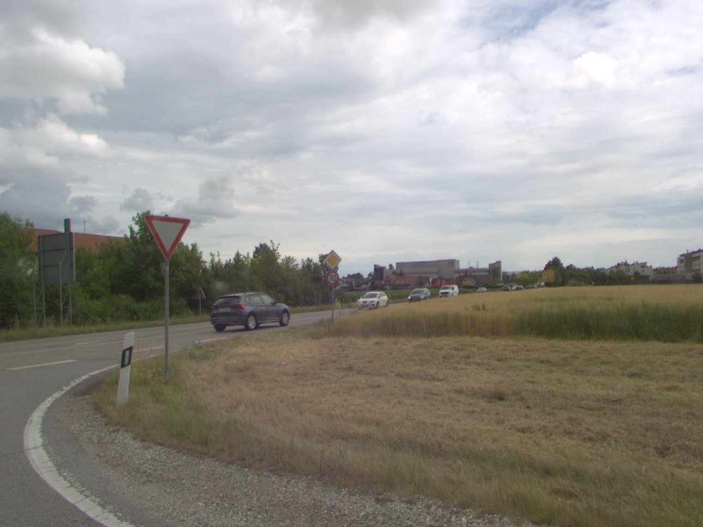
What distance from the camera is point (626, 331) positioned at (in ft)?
49.8

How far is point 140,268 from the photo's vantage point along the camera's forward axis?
138 feet

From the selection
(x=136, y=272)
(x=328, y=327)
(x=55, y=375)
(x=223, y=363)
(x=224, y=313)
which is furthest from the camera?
(x=136, y=272)

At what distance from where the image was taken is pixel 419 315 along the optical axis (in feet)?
57.3

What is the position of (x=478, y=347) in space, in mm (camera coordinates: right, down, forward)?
(3255, 2082, 13675)

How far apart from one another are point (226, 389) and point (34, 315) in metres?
28.2

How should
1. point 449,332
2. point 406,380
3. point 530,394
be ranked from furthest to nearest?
point 449,332 > point 406,380 > point 530,394

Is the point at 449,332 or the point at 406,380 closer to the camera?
the point at 406,380

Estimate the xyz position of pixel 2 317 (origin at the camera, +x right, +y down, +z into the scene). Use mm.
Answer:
(-19451, 2901, 29515)

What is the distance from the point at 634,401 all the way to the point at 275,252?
52859 mm

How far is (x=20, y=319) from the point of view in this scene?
98.5 feet

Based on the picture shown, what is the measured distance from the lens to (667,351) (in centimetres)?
1227

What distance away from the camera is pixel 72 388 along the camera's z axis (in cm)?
862

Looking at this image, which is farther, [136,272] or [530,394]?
[136,272]

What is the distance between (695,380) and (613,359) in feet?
7.51

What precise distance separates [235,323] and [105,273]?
2410 cm

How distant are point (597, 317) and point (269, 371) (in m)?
10.8

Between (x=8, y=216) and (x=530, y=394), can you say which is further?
(x=8, y=216)

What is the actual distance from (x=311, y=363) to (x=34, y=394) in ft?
16.5

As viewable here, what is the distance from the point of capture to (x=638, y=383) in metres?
8.88

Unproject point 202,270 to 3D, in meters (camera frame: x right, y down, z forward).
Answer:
(-13.25, 0.60, 47.47)

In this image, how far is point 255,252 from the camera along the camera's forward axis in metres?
67.8

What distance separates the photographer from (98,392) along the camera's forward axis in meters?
7.91
